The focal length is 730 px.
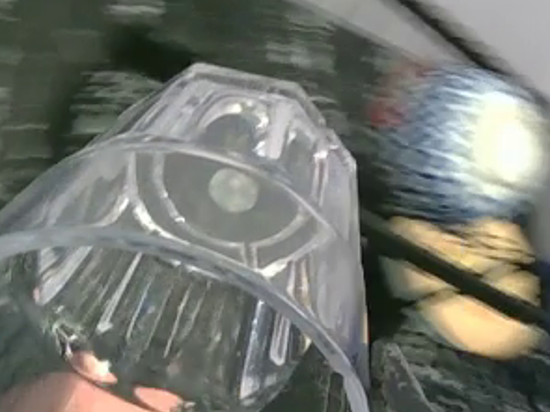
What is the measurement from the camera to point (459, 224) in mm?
479

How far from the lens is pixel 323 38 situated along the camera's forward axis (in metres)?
0.82

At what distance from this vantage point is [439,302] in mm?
727

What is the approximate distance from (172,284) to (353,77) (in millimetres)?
701

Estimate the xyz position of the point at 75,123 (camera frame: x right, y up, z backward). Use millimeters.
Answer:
(-153, 63, -600)

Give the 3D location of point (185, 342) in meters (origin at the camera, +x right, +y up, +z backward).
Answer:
(-0.018, -0.029, -0.156)

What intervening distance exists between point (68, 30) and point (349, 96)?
30.7cm

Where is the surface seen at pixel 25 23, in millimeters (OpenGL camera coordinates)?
(-193, 142, -611)

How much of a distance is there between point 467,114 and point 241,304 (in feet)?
1.07

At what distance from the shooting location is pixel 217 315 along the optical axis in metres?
0.16

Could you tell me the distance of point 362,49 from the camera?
0.86m

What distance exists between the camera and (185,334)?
0.511 feet

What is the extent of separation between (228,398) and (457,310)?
61.5 cm

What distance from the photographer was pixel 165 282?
6.02 inches

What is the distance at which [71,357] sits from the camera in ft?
0.49

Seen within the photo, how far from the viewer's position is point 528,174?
17.85 inches

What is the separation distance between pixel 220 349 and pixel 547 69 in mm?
922

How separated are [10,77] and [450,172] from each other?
0.34 m
